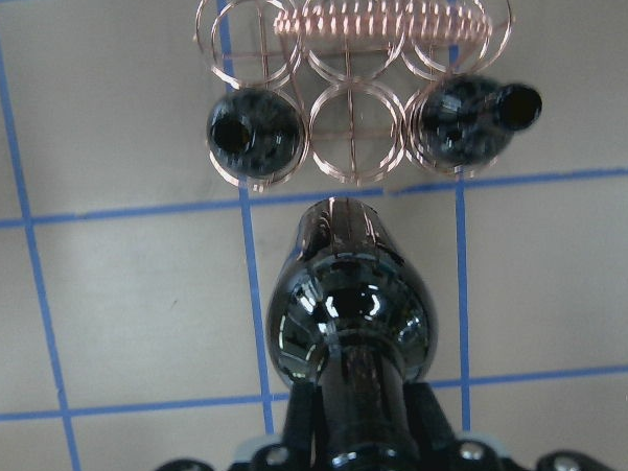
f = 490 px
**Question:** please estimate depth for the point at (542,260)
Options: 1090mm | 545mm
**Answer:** 545mm

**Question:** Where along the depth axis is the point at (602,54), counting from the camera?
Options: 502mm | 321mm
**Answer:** 502mm

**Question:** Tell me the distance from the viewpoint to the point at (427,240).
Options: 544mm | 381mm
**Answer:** 544mm

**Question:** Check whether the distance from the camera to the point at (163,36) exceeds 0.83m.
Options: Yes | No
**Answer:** No

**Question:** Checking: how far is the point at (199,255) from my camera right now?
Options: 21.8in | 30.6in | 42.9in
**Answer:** 21.8in

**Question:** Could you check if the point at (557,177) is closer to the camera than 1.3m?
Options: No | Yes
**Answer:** Yes

